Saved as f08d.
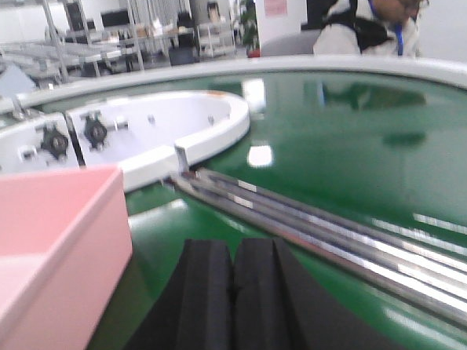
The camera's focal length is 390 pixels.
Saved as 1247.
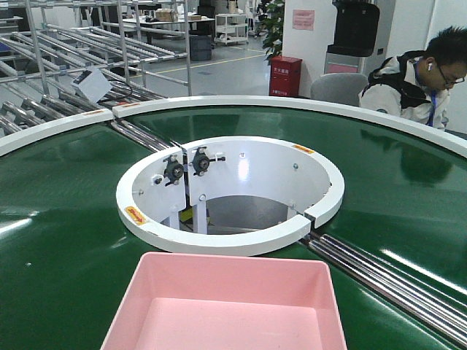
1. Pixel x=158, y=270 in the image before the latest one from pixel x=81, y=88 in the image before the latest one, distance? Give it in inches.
52.1 in.
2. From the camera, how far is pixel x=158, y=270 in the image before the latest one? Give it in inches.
16.3 in.
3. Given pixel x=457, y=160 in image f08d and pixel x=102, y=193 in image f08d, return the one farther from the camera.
Pixel x=457, y=160 in image f08d.
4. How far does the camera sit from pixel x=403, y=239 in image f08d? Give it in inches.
16.4 in.
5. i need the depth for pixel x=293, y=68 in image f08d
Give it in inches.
55.8 in.
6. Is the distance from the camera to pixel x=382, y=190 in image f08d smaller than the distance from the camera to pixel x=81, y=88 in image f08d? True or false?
True.
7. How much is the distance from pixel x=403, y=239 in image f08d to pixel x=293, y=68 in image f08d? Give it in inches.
43.4 in.
